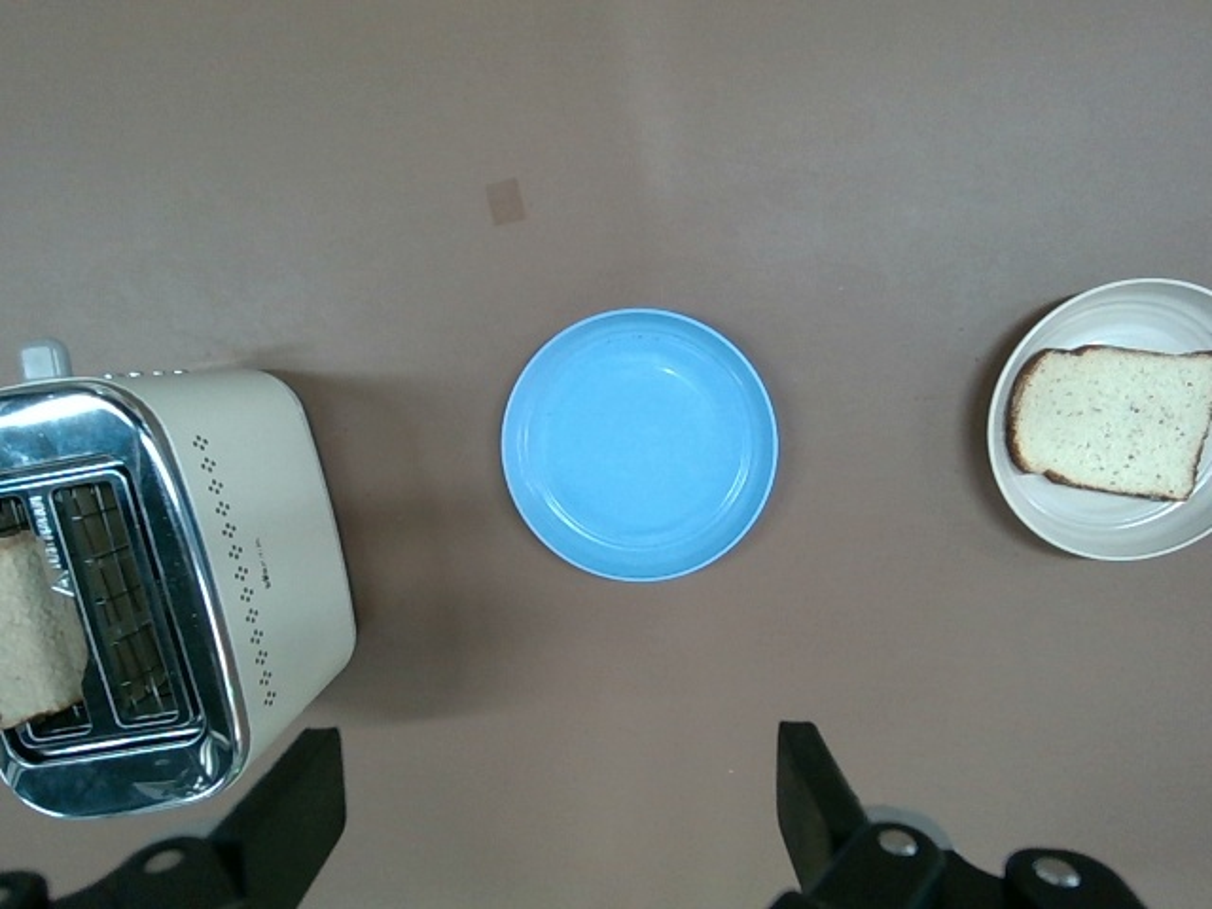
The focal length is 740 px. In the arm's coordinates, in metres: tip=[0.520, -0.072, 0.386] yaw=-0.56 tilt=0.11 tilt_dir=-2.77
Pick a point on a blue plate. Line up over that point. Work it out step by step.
Blue plate: at (641, 434)
Spot straight below the gripper: (632, 455)
Offset right in the image ≈ 0.007 m
Offset up in the image ≈ 0.015 m
Image right, in the arm's axes = (cos(yaw), sin(yaw)) = (cos(-0.56), sin(-0.56)) = (0.847, -0.531)
Image up, in the arm's axes = (-sin(yaw), cos(yaw)) = (0.531, 0.847)
Move = offset right × image right + offset up × image up = 0.007 × (0.847, -0.531) + 0.015 × (0.531, 0.847) = (0.014, 0.009) m
Goal = tip + move = (0.520, -0.072) + (0.014, 0.009) = (0.534, -0.063) m
Length of the move = √(0.014² + 0.009²) = 0.017 m
Lined up before the move (within 0.02 m)? 0.017 < 0.02, so yes
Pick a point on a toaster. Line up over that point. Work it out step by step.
Toaster: at (171, 491)
Spot straight below the gripper: (632, 455)
Offset right in the image ≈ -0.239 m
Offset up in the image ≈ 0.011 m, ignoring height (the point only appears below the landing spot because of the viewpoint)
Image right, in the arm's axes = (cos(yaw), sin(yaw)) = (cos(-0.56), sin(-0.56)) = (0.847, -0.531)
Image up, in the arm's axes = (-sin(yaw), cos(yaw)) = (0.531, 0.847)
Move = offset right × image right + offset up × image up = -0.239 × (0.847, -0.531) + 0.011 × (0.531, 0.847) = (-0.197, 0.136) m
Goal = tip + move = (0.520, -0.072) + (-0.197, 0.136) = (0.323, 0.064) m
Length of the move = √((-0.197)² + 0.136²) = 0.239 m
Lined up before the move (within 0.02 m)? 0.239 ≥ 0.02, so no
